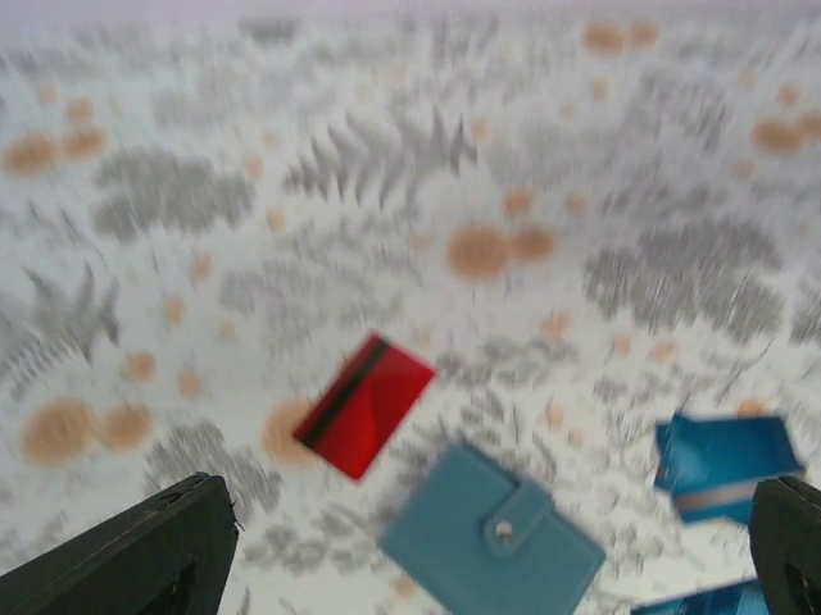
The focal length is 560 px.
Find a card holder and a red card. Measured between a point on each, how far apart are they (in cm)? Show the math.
Card holder: at (482, 541), depth ~ 29.8 cm
Red card: at (347, 428), depth ~ 34.4 cm
Gap in the image plane ~ 9.8 cm
Depth gap = 34.4 - 29.8 = 4.6 cm
Distance = sqrt(gap in the image plane**2 + depth gap**2) = sqrt(9.8**2 + 4.6**2) = 10.8 cm
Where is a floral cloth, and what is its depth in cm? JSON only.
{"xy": [660, 212], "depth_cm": 42.7}
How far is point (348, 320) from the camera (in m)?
0.378
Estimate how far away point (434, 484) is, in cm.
30.9
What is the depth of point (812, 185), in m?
0.443
